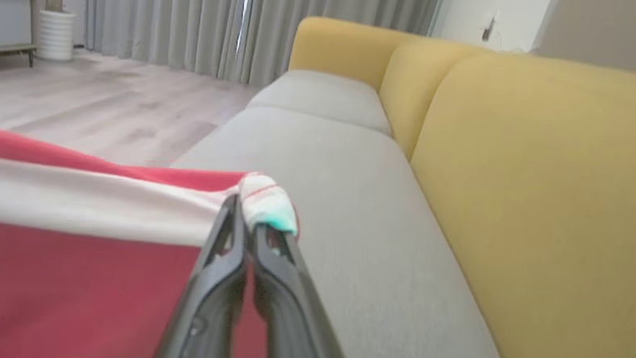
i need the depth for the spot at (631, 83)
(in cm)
About 62 centimetres.

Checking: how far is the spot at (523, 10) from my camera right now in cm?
162 centimetres.

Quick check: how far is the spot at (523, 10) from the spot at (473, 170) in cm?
Approximately 108 centimetres.

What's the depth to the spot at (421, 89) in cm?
Approximately 146 centimetres.

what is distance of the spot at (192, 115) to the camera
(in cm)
Around 223 centimetres.

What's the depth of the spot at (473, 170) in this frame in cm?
It's 86 centimetres away.

